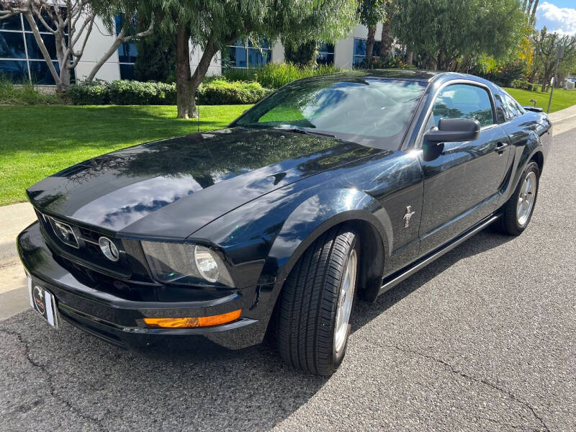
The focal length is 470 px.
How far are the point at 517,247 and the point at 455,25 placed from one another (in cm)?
1962

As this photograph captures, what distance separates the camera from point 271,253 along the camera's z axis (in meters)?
1.98

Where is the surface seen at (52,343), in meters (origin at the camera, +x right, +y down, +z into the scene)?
(-1.30, 0.70, 2.59)

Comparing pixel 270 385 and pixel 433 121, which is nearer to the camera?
pixel 270 385

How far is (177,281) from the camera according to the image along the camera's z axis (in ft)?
6.25

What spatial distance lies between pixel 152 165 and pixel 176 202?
0.62m

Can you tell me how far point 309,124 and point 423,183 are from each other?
2.98 feet

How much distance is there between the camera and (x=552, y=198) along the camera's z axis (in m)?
6.06

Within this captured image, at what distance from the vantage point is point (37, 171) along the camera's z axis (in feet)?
19.1

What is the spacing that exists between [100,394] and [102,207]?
2.86 feet

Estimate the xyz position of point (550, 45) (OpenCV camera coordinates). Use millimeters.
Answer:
(21667, -14058, 38812)

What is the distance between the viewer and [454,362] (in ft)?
8.28

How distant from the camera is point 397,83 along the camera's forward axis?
337 cm

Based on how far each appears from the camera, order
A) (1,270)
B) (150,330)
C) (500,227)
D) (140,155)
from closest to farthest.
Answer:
(150,330)
(140,155)
(1,270)
(500,227)

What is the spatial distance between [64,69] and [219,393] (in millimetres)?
14686

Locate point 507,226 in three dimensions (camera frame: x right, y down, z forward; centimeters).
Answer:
(206, 10, 441)

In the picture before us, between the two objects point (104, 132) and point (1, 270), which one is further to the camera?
point (104, 132)

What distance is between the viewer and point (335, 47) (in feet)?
96.2

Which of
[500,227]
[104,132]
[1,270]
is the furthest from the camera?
[104,132]

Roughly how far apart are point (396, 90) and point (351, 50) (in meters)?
28.3

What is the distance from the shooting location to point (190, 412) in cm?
208

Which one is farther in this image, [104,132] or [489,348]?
[104,132]

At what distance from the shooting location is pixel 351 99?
331 centimetres
